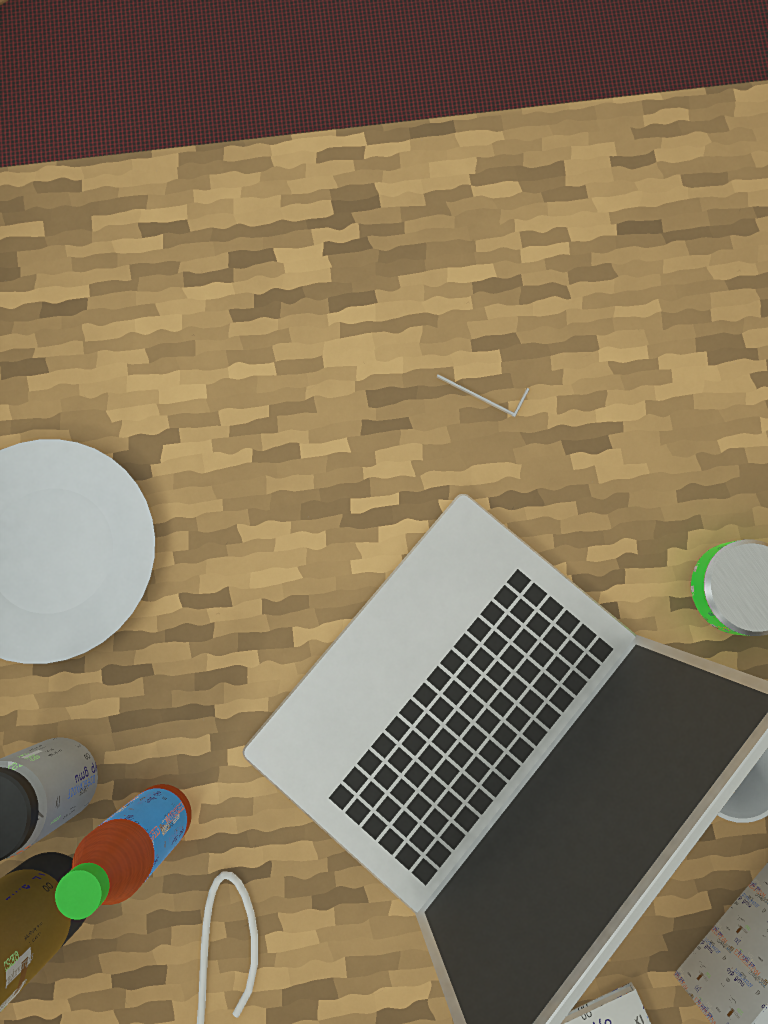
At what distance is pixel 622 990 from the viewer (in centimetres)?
58.5

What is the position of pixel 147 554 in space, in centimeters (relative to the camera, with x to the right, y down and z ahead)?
(-21.5, 3.9, 62.0)

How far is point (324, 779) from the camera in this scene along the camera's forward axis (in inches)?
23.56

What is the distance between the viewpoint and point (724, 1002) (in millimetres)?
524

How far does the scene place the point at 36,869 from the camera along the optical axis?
56.4 cm

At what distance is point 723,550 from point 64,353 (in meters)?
0.64

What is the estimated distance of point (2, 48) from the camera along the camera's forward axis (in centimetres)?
155.9

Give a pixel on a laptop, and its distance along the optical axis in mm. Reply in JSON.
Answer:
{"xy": [510, 763], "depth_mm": 599}

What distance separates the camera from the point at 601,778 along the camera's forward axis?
516 millimetres

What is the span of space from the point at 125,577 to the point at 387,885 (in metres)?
0.36

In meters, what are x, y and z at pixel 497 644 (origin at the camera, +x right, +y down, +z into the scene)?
(0.102, 0.119, 0.613)

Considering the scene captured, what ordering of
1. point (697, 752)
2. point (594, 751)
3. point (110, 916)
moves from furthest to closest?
point (110, 916) > point (594, 751) > point (697, 752)

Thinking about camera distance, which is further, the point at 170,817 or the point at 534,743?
the point at 534,743

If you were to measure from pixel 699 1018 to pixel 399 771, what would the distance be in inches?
12.97

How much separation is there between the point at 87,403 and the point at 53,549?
14.3 cm

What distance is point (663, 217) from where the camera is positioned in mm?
682

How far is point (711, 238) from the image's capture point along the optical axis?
67.9 cm

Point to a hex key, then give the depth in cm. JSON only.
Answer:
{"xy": [486, 400], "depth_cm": 65.3}

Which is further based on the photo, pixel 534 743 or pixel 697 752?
pixel 534 743
